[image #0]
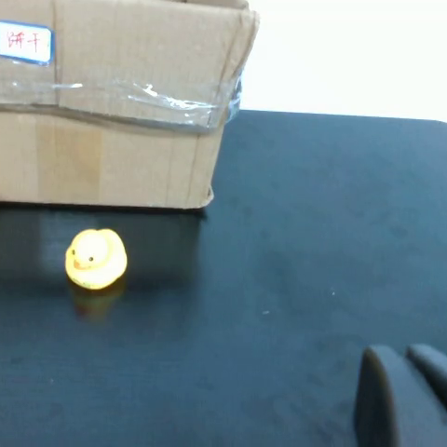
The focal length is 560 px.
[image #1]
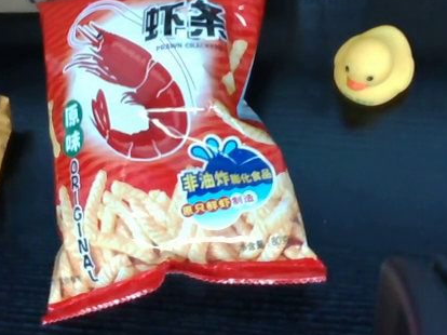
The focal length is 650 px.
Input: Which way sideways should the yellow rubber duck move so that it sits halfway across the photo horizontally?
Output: left
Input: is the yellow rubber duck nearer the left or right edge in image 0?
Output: left
